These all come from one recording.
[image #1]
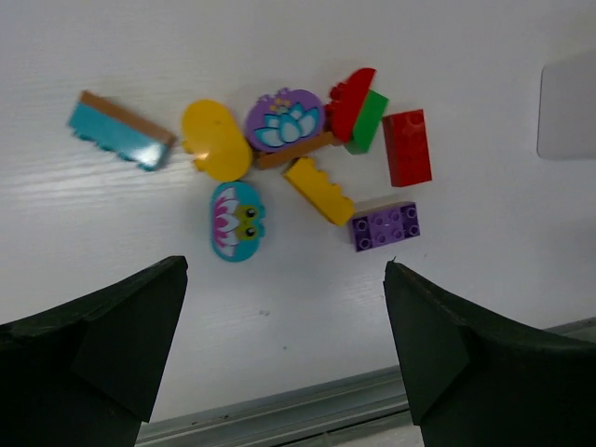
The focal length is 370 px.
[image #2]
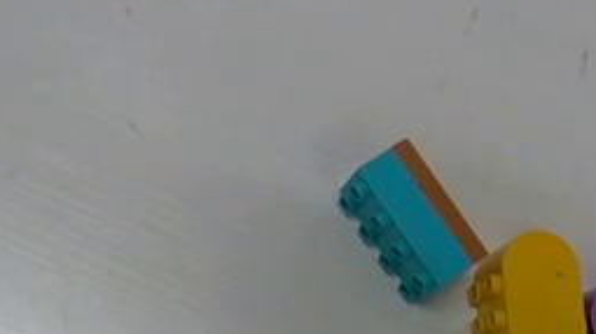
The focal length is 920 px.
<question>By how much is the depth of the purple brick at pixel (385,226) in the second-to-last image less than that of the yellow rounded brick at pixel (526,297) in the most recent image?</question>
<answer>7.8cm</answer>
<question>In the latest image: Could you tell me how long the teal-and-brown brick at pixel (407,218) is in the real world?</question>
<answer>6.2cm</answer>
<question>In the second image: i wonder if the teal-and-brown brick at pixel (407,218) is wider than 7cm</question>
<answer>nope</answer>
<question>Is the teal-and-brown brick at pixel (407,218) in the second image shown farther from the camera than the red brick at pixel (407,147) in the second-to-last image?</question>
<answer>yep</answer>
